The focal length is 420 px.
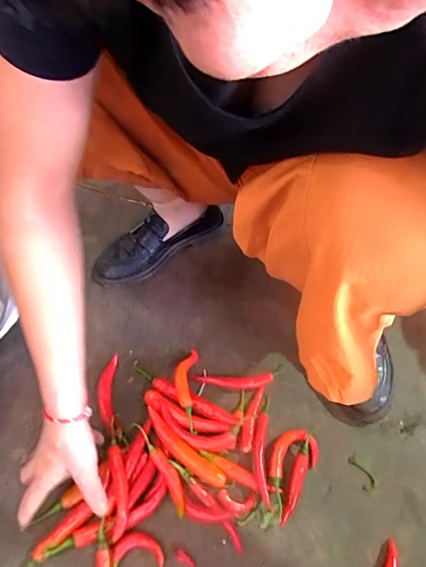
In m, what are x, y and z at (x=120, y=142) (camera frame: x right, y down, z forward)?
(-0.094, -0.143, 0.429)

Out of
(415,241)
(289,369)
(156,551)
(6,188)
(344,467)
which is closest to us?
(415,241)

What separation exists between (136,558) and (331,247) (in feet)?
1.430

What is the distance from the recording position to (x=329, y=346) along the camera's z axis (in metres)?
0.301

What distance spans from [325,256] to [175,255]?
1.676 ft

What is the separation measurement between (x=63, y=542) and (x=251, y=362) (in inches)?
12.65

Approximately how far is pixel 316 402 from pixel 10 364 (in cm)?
44.0

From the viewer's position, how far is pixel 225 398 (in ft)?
1.942

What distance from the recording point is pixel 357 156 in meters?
0.229

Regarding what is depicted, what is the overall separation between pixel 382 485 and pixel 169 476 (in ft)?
0.869

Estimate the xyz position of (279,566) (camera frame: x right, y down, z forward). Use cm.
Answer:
(7.5, 32.0, 47.7)

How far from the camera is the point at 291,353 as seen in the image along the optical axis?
2.054 feet

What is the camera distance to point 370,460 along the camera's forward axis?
0.541 metres

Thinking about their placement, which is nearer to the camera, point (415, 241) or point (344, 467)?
point (415, 241)

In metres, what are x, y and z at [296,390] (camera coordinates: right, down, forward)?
(0.117, 0.150, 0.594)

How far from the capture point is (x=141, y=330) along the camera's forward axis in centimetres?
64.8

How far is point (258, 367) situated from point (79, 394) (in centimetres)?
27.1

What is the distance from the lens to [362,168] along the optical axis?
8.96 inches

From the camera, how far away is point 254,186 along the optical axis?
286 mm

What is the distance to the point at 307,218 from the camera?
0.246m

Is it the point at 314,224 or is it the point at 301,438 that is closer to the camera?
the point at 314,224

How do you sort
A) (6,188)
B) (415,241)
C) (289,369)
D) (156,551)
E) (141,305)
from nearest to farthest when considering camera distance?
1. (415,241)
2. (6,188)
3. (156,551)
4. (289,369)
5. (141,305)

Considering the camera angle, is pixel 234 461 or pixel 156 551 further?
pixel 234 461
